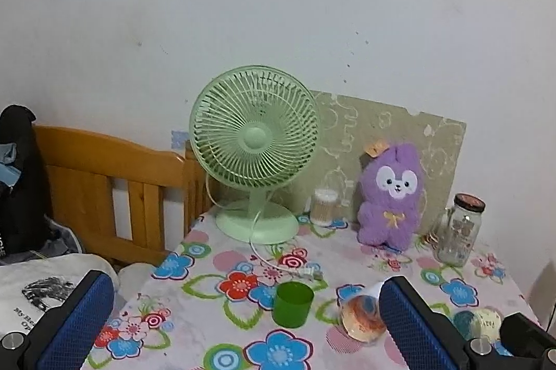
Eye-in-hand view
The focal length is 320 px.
1. The green cup near (292, 305): how wide in centimetres? Number only.
4.7
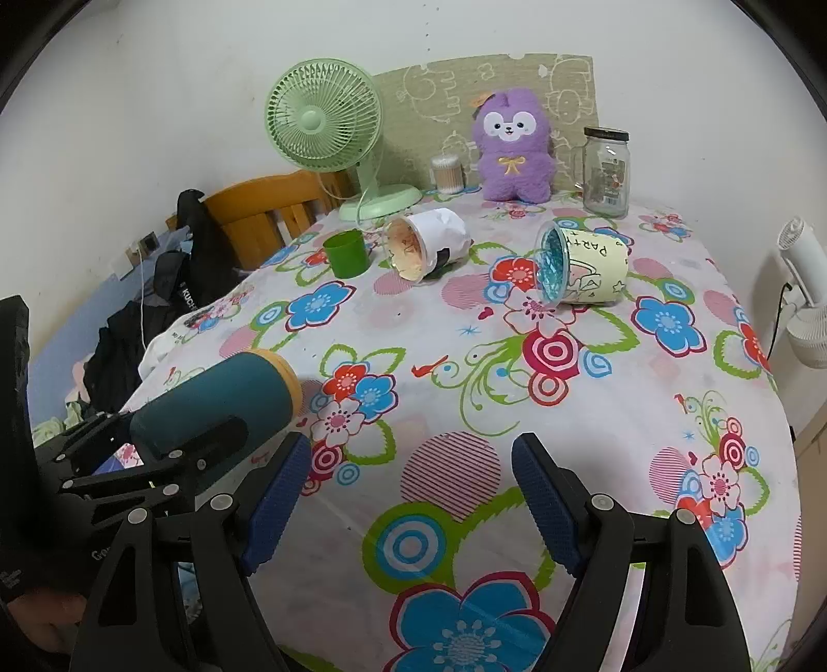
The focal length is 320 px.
2. The small green cup near (346, 250): how wide in centimetres? Number only.
4.8
